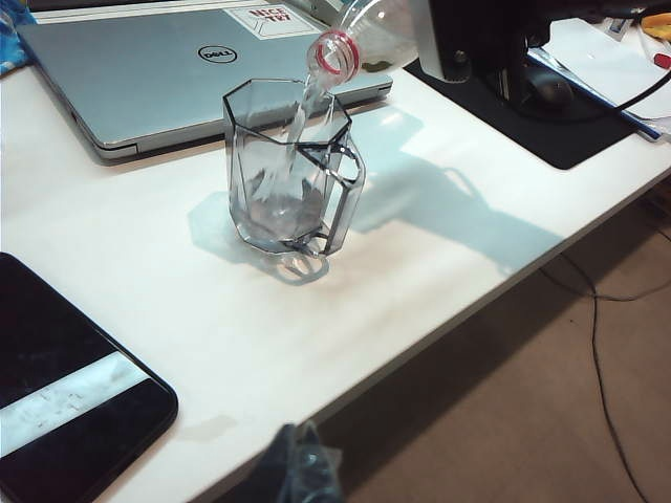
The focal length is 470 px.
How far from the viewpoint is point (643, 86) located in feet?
2.365

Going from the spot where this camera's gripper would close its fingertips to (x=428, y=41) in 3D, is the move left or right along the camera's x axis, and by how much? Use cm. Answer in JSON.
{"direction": "right", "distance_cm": 6.0}

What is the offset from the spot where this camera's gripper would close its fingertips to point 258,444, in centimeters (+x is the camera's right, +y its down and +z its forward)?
(-3.7, 6.5, 16.1)

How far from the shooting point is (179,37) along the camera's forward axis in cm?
52.2

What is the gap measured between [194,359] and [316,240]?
4.73 inches

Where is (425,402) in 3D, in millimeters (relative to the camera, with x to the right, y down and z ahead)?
(199, 371, 1179)

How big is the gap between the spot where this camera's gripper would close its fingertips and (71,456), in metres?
0.188

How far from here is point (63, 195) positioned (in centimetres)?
35.5

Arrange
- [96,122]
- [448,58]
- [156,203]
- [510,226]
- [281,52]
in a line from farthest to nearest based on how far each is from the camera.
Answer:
[281,52], [510,226], [96,122], [156,203], [448,58]

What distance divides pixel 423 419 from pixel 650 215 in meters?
1.459

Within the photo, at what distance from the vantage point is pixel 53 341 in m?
0.264

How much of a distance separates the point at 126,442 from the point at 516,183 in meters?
0.407

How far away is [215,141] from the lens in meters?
0.437

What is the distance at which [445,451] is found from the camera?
1.102 meters

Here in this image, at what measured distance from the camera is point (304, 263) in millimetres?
354

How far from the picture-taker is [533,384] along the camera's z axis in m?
1.279

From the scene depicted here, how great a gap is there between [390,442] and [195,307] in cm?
90.3

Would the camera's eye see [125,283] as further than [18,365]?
Yes

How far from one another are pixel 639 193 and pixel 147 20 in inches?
22.81

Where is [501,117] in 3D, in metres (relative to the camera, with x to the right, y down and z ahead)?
(0.187, -0.161, 0.570)

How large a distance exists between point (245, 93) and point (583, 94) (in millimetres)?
533

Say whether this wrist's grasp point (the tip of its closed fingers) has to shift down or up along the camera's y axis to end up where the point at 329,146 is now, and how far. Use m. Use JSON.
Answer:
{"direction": "up", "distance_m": 0.101}

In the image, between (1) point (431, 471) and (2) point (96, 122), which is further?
(1) point (431, 471)

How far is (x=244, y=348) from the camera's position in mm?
295

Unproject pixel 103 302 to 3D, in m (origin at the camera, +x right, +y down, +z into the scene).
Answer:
(-0.151, 0.031, 0.299)

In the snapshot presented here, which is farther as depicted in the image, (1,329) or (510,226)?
(510,226)

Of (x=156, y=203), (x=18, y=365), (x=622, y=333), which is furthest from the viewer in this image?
(x=622, y=333)
